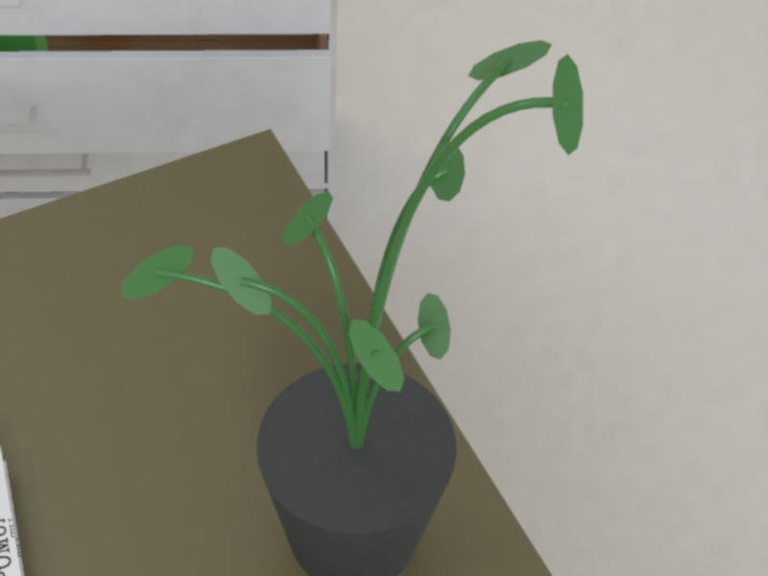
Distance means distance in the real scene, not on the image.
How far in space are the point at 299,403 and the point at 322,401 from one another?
0.47 inches

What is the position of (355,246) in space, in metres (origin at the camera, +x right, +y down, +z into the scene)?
(-0.041, -0.061, 2.164)

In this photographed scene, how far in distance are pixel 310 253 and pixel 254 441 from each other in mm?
143

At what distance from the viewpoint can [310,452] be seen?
749mm

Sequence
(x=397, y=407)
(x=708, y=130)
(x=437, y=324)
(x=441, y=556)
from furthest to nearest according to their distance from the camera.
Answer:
(x=708, y=130) → (x=441, y=556) → (x=397, y=407) → (x=437, y=324)

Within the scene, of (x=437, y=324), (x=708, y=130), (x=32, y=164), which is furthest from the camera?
(x=708, y=130)

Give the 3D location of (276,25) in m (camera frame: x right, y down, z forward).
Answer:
(-0.109, -0.267, 1.518)

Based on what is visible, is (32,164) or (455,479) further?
(32,164)

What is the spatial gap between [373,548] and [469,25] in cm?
181.8

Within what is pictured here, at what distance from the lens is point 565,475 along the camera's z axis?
193.7cm

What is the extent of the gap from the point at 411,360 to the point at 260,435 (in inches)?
6.57

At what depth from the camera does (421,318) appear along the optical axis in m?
0.709

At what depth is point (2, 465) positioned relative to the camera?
2.682 ft

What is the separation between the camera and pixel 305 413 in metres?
0.764

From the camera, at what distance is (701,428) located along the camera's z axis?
78.35 inches

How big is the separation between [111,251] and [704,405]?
124.3 centimetres

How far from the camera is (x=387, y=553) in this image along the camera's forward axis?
0.758m

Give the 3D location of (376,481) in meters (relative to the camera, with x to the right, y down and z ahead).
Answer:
(-0.004, 0.096, 0.740)

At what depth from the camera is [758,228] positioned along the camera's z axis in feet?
7.263

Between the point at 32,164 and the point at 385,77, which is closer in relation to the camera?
the point at 32,164

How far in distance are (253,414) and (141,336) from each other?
89 millimetres

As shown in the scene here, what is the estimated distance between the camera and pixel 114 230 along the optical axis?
0.953 m

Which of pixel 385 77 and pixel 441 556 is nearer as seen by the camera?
pixel 441 556
